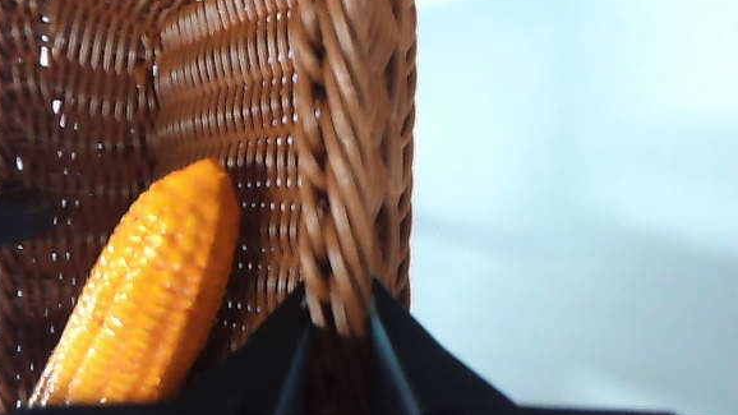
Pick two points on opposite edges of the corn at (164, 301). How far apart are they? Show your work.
Real size ≈ 4.5 cm
Edge pixels: (93, 268), (212, 324)
Size in the image = √((212 − 93)² + (324 − 268)²) = 132 px
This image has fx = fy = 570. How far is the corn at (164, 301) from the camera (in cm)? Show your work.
Distance from the camera = focal length × real size ÷ size in the image = 570 × 4.5 ÷ 132 = 19.4 cm
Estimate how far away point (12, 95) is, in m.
0.232
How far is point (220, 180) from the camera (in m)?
0.203
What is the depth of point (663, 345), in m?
0.239
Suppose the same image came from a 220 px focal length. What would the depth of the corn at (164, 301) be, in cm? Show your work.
Distance from the camera = focal length × real size ÷ size in the image = 220 × 4.5 ÷ 132 = 7.5 cm
